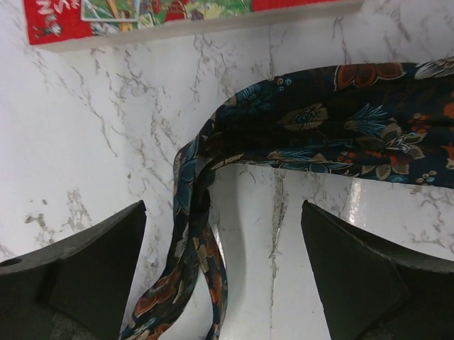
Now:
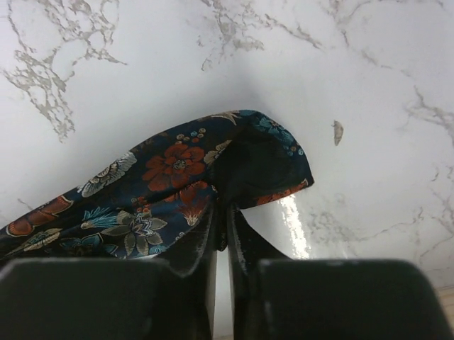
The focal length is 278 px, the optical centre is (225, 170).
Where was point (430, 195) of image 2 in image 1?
out of view
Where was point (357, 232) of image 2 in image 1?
out of view
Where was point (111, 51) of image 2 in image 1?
out of view
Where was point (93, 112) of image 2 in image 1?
out of view
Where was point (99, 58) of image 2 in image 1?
out of view
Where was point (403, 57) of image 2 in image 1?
out of view
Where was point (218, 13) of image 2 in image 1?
out of view
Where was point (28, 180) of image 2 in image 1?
out of view
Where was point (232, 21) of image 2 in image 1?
out of view
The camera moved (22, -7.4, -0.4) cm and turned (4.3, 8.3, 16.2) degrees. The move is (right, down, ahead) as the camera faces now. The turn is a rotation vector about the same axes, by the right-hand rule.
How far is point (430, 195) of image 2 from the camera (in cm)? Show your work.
Same point in image 1: out of view, so can't triangulate
Depth ≈ 14.6 cm
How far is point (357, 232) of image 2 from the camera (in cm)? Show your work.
Same point in image 1: out of view, so can't triangulate
Depth ≈ 15.2 cm
